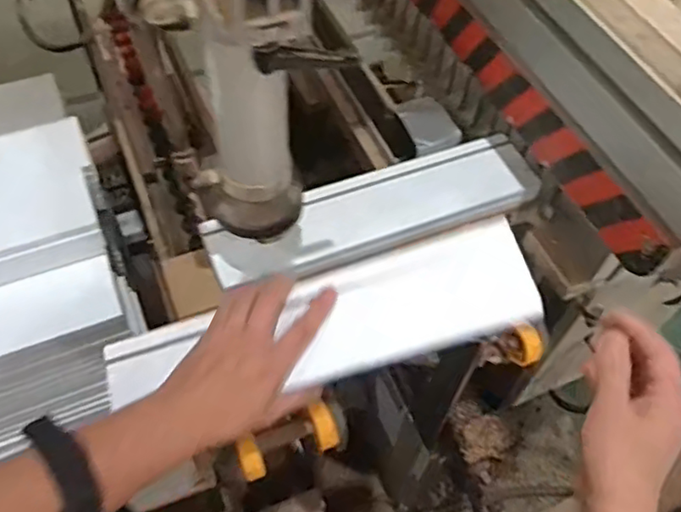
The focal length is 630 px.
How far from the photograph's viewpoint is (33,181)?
0.646 metres

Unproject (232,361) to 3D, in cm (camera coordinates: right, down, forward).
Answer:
(-8.0, 7.8, 46.5)

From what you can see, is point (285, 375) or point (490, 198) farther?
point (490, 198)

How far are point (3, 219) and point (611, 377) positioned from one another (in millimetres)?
570

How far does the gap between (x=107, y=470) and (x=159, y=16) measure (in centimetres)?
28.3

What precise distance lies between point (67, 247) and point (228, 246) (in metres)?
0.173

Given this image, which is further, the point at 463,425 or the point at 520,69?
the point at 463,425

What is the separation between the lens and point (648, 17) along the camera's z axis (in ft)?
1.544

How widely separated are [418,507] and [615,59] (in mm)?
1036

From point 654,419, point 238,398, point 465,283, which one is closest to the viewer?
point 654,419

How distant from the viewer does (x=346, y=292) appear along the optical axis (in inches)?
20.17

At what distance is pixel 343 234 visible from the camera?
618mm

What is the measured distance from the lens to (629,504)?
0.389 meters

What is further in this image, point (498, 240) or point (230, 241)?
point (230, 241)

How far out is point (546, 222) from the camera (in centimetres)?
68.1

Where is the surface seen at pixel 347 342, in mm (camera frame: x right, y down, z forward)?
(6, 68, 498)

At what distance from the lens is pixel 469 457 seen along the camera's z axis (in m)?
0.922

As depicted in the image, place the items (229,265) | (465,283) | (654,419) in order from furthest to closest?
1. (229,265)
2. (465,283)
3. (654,419)

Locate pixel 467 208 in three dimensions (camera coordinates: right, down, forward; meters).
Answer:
(0.129, -0.049, 0.641)

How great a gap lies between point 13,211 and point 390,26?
53.9cm

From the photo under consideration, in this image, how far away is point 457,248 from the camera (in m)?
0.510

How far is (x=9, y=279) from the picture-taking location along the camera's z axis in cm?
63.3

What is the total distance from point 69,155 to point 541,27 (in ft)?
1.578
